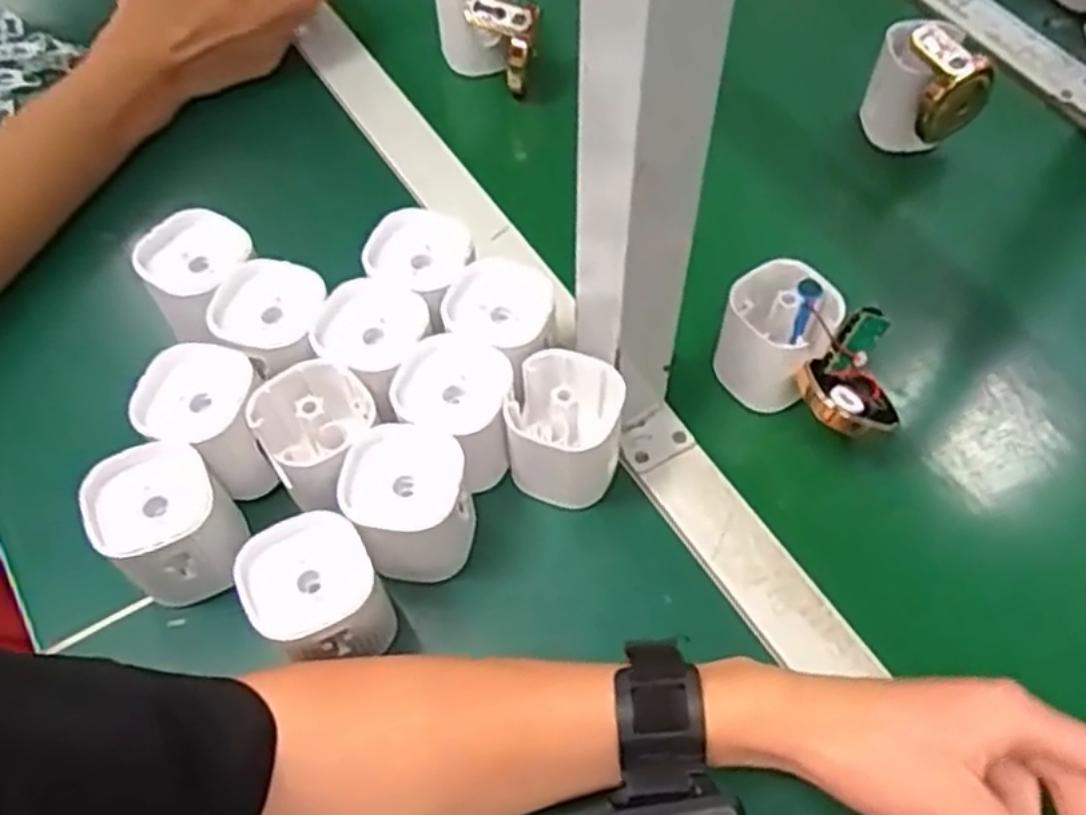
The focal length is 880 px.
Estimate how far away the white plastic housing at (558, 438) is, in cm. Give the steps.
Opposite edges: (565, 348), (565, 510)
Physical size ≈ 8.3 cm
Size in pixels = 510 - 348 = 162 px
Depth = focal length * physical size / size in pixels = 880 * 8.3 / 162 = 45.1 cm
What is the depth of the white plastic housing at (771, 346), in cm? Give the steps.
Opposite edges: (811, 267), (734, 400)
Physical size ≈ 8.6 cm
Size in pixels = sqrt((811 - 734)^2 + (400 - 267)^2) = 154 px
Depth = focal length * physical size / size in pixels = 880 * 8.6 / 154 = 49.1 cm
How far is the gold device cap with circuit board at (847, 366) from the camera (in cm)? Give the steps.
Opposite edges: (855, 310), (854, 437)
Physical size ≈ 6.7 cm
Size in pixels = sqrt((855 - 854)^2 + (437 - 310)^2) = 127 px
Depth = focal length * physical size / size in pixels = 880 * 6.7 / 127 = 46.4 cm
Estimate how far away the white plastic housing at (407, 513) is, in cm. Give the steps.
Opposite edges: (406, 424), (406, 583)
Physical size ≈ 7.7 cm
Size in pixels = 583 - 424 = 159 px
Depth = focal length * physical size / size in pixels = 880 * 7.7 / 159 = 42.6 cm
